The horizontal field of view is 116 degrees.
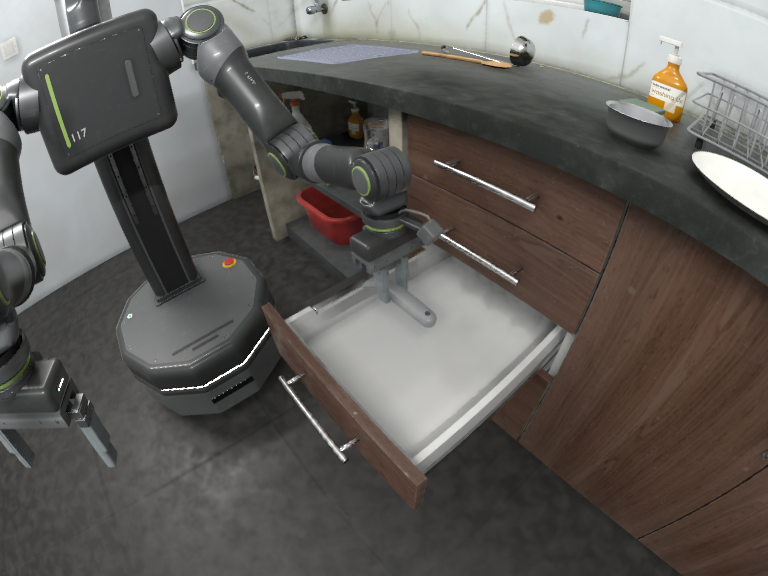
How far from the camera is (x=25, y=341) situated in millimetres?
218

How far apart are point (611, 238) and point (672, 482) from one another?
0.49 metres

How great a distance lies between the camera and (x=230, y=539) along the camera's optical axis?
760 mm

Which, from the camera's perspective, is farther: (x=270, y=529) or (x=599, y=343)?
(x=270, y=529)

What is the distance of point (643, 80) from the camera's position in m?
0.68

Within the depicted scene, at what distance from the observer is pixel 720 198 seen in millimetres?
313

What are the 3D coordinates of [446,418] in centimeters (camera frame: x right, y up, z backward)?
(10.6, -22.2, -61.2)

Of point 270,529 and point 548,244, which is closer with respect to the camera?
point 548,244

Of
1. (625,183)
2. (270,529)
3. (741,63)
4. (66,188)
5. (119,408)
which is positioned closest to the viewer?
(625,183)

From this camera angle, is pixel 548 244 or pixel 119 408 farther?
pixel 119 408

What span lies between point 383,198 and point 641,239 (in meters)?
0.36

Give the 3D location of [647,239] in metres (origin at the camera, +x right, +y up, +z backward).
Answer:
(0.345, 0.063, -0.409)

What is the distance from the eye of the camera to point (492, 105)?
1.674 ft

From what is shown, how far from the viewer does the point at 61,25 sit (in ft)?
1.55

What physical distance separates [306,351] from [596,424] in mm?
564

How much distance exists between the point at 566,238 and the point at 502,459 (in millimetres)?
666

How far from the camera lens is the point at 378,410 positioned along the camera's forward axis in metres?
0.63

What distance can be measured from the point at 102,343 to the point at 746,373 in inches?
74.46

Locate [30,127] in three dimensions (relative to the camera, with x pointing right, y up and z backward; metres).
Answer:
(-0.665, 0.302, -0.442)

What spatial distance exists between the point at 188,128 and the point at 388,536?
1953mm

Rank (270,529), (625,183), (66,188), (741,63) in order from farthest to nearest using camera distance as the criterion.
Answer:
(66,188) > (270,529) > (741,63) > (625,183)

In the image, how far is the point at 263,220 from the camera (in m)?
1.83

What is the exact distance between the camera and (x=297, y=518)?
2.672ft
